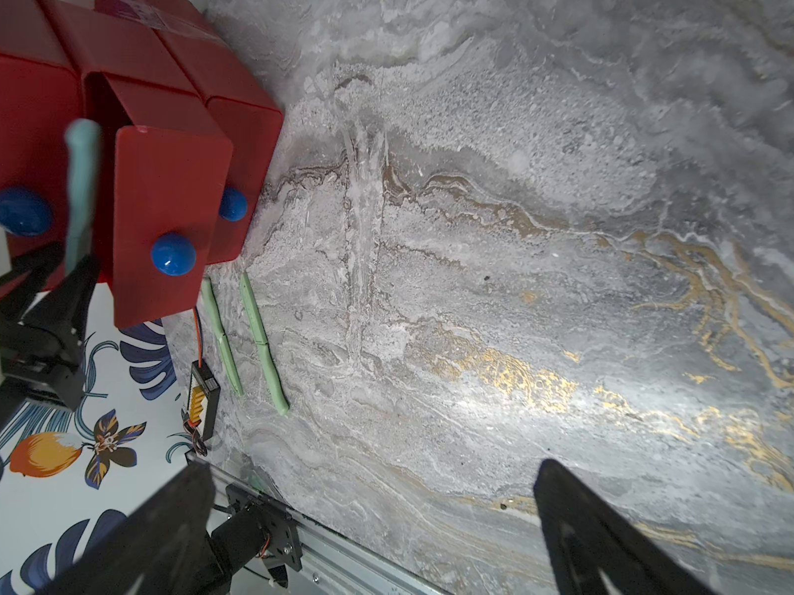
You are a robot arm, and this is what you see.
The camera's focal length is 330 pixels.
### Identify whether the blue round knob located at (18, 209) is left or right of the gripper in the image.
Left.

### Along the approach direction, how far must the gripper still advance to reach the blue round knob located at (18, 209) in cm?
15.2cm.

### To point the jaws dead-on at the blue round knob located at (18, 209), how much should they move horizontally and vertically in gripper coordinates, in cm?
Left by 23.6cm and up by 3.5cm.

